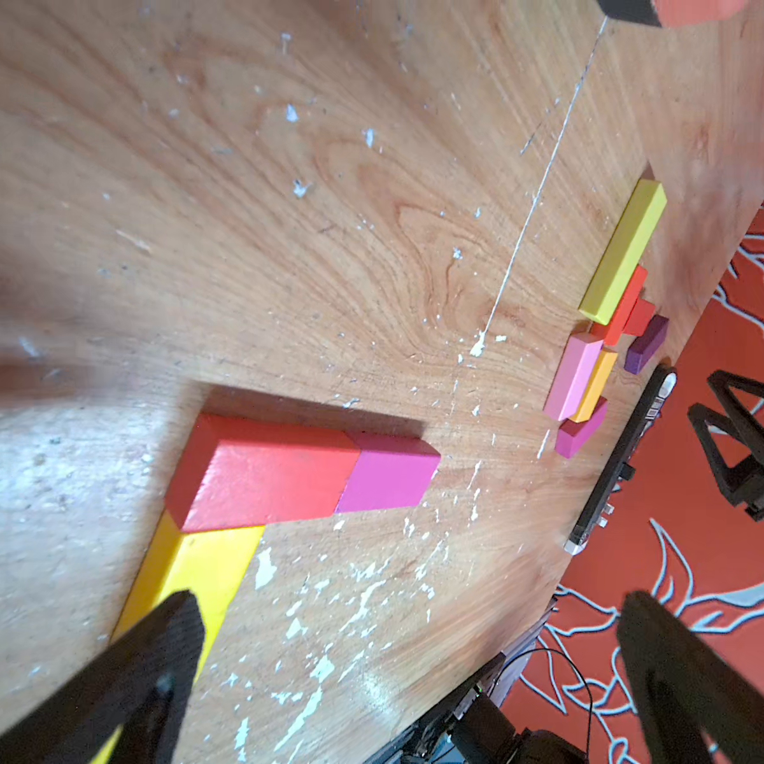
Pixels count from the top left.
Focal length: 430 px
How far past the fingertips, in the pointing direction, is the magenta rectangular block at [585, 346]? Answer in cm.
21.2 centimetres.
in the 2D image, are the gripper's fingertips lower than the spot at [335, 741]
No.
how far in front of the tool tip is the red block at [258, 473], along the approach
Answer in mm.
44 millimetres.
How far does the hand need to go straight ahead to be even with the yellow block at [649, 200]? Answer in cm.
23.2 centimetres.
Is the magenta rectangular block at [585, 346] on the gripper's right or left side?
Right.
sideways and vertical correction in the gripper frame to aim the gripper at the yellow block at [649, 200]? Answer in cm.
Right by 15.7 centimetres, up by 5.4 centimetres.
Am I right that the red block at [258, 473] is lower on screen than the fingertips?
No.
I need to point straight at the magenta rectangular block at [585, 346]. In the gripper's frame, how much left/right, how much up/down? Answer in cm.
Right by 12.5 centimetres, down by 3.4 centimetres.
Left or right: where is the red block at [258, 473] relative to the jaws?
Left.
